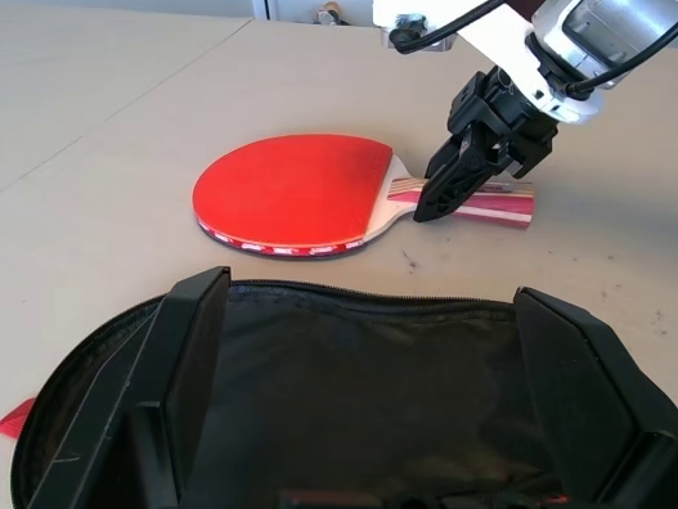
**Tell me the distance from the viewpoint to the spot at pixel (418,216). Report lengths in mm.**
About 367 mm.

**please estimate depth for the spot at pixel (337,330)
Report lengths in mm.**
Its depth is about 292 mm.

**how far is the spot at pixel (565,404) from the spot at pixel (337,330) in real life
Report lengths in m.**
The distance is about 0.198 m.

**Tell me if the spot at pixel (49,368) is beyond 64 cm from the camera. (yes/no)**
No.

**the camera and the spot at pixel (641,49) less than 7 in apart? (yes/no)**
No.

